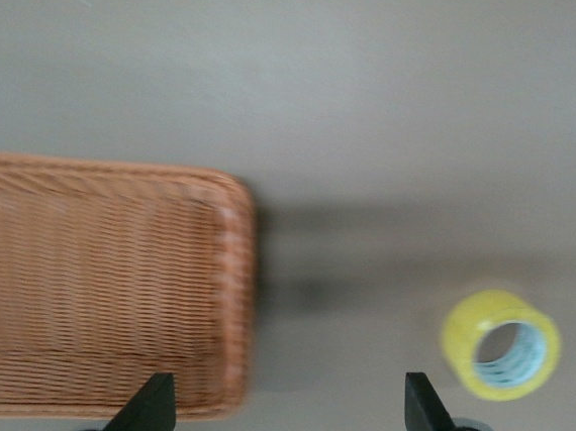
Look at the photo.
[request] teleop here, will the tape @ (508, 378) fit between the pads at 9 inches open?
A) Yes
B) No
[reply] A
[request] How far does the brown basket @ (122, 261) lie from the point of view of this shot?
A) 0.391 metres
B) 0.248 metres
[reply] A
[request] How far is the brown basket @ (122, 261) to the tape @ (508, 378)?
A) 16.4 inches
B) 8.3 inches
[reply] A
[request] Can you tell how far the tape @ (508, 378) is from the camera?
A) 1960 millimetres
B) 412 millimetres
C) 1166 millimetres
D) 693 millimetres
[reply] B
